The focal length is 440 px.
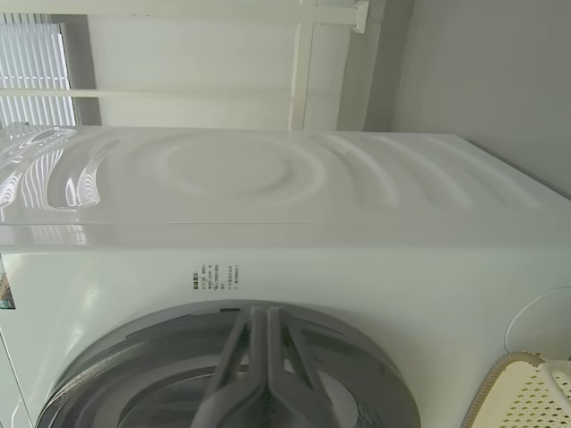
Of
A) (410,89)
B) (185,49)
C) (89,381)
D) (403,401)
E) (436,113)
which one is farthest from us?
(185,49)

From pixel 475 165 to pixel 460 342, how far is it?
13.40 inches

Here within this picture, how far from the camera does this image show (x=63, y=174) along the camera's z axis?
577 mm

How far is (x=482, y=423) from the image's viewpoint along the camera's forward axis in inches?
22.71

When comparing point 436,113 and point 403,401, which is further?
point 436,113

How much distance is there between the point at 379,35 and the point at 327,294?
0.89m

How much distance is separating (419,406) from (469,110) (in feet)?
1.92

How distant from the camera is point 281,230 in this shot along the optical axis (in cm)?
46.9

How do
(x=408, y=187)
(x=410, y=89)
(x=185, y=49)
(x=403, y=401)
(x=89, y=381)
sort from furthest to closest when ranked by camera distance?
1. (x=185, y=49)
2. (x=410, y=89)
3. (x=408, y=187)
4. (x=403, y=401)
5. (x=89, y=381)

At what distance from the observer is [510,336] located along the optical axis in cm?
53.4

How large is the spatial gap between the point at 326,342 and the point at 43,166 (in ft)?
1.49

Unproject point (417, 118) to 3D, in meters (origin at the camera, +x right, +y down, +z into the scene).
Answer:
(0.304, -0.219, 1.109)

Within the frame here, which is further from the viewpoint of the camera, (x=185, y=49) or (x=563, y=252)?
(x=185, y=49)

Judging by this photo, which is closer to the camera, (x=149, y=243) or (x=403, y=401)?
(x=149, y=243)

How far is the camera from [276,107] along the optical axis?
139.1cm

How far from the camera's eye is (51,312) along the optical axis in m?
0.42

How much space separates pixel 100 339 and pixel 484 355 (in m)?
0.46

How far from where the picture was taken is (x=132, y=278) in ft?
1.40

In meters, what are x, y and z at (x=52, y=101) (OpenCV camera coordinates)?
(-0.700, -0.335, 1.323)

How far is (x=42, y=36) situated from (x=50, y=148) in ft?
2.64

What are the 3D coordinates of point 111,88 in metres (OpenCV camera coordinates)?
(-0.520, -0.369, 1.334)

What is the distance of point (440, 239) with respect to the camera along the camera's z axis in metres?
0.48

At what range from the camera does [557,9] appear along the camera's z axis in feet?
2.26
